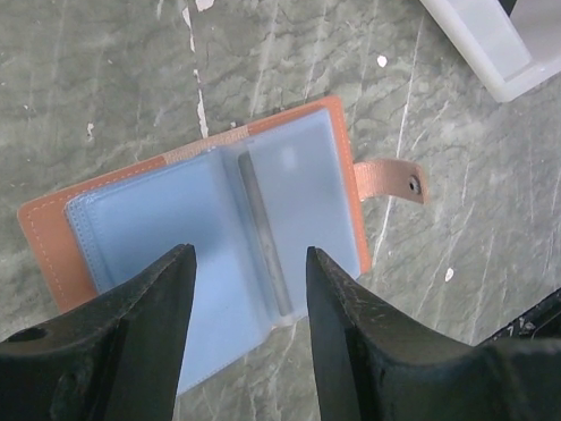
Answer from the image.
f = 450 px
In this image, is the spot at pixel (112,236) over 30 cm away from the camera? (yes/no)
no
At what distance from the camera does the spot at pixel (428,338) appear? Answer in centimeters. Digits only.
7.8
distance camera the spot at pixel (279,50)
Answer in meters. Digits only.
0.213
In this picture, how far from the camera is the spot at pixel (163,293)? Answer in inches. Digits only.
4.2
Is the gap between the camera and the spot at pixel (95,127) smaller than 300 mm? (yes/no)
yes
